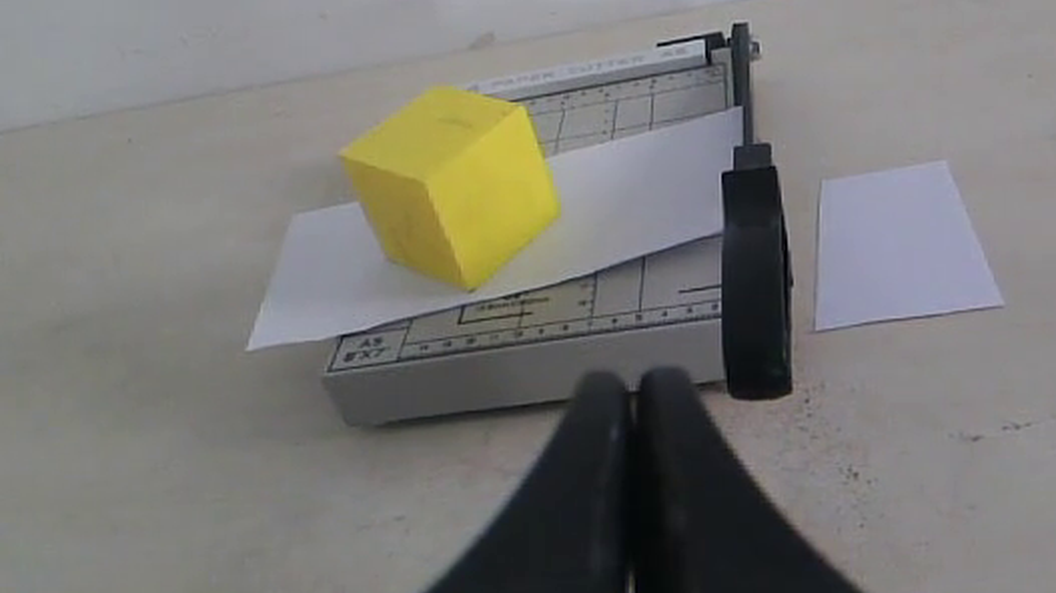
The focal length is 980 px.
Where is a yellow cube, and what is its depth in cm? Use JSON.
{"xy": [451, 179], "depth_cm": 40.4}
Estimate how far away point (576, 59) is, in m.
0.685
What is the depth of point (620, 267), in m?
0.415
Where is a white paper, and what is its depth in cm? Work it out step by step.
Location: (902, 257)
Edges: (818, 254), (975, 233)
Size in pixels = √((975 - 818)² + (254 - 233)²) = 158 px
Actual size ≈ 6.9 cm
Distance = focal length × actual size / size in pixels = 980 × 6.9 / 158 = 42.8 cm
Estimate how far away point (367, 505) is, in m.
0.393
